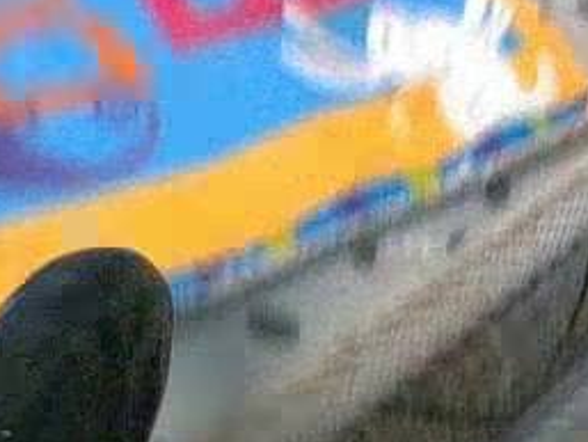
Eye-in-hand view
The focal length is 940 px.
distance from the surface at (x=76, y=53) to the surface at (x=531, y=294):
9 cm.
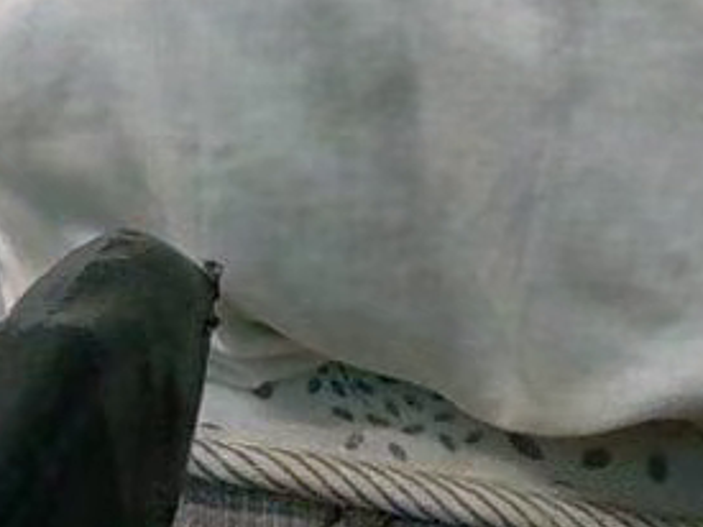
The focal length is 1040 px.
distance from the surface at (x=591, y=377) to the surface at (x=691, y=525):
6 cm.
